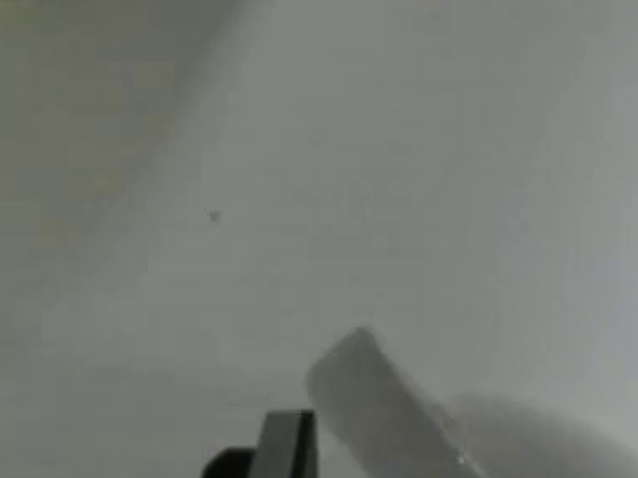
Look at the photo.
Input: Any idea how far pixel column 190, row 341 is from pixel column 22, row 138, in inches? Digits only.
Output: 2.4
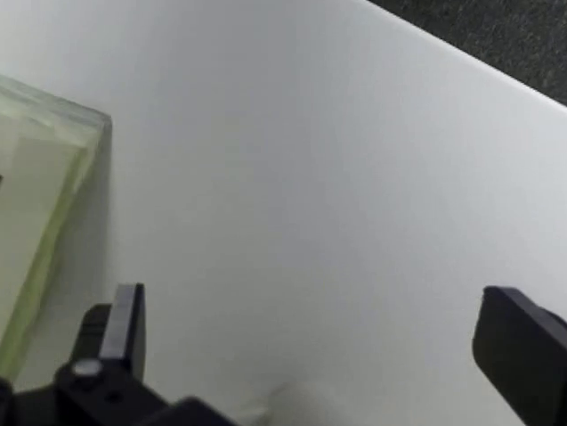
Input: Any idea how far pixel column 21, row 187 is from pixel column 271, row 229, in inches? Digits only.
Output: 6.9
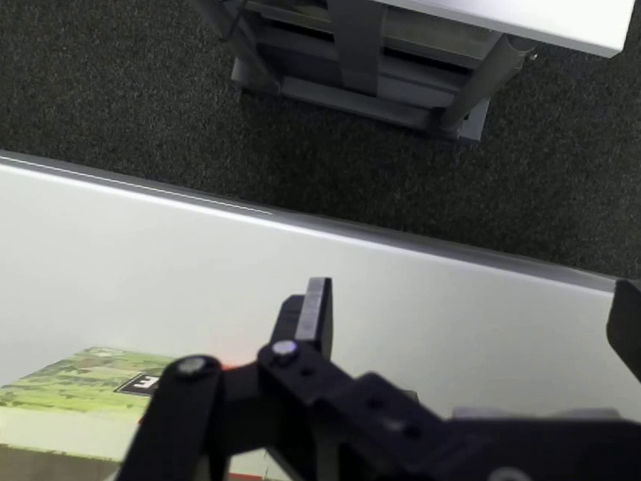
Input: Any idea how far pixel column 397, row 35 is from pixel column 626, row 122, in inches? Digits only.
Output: 29.5
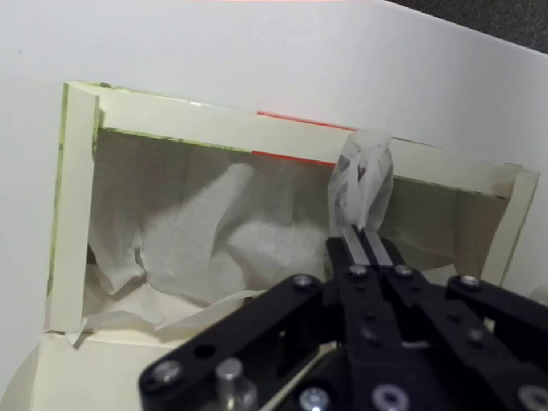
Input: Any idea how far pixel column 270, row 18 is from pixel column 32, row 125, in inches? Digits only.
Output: 7.8
